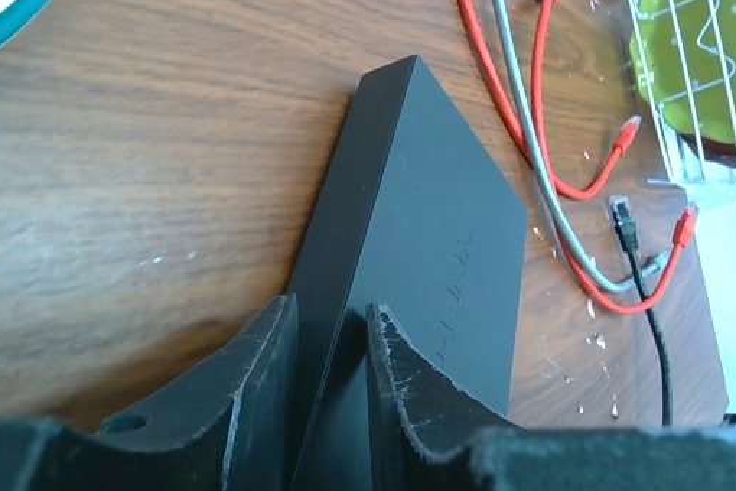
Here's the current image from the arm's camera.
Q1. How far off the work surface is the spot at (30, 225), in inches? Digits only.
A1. 0.0

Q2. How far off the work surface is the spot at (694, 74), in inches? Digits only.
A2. 2.4

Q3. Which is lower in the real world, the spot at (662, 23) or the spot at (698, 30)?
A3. spot at (662, 23)

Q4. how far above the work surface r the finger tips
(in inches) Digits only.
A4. 1.0

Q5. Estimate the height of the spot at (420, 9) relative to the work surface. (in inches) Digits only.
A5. 0.0

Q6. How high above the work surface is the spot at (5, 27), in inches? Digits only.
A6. 1.0

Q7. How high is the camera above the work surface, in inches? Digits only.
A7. 5.1

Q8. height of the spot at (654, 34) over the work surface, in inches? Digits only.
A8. 1.4

